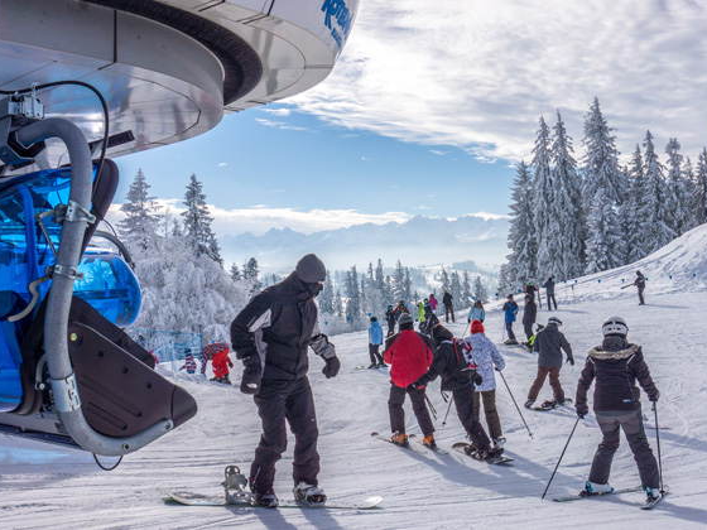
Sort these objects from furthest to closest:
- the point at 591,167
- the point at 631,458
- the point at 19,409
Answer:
the point at 591,167, the point at 631,458, the point at 19,409

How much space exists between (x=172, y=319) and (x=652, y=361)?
1022 inches

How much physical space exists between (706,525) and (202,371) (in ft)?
47.7

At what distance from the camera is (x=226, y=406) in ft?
38.9

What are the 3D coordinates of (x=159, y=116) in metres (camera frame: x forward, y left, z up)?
(5.89, 1.68, 1.30)

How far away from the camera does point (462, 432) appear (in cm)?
943

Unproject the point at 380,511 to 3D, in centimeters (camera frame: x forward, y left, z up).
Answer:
(580, -25, -219)

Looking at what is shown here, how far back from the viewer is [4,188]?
10.3ft

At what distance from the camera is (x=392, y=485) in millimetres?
6937

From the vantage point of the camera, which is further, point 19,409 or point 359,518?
point 359,518

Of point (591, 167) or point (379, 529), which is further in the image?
point (591, 167)

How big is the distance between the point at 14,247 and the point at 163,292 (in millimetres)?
33679

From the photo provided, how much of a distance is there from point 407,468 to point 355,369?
1028cm

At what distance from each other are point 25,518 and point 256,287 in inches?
1758

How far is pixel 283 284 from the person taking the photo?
5.66 meters

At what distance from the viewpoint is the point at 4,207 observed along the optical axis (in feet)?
10.0

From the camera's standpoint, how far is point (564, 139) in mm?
47238

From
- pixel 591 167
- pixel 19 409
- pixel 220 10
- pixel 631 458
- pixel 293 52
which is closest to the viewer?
pixel 19 409

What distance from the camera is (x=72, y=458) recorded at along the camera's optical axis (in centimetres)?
761

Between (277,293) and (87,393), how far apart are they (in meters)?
2.69

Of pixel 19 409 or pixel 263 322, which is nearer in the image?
pixel 19 409

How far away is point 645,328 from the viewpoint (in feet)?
68.1

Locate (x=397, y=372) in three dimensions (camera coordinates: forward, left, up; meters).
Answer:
(8.18, -0.55, -1.36)
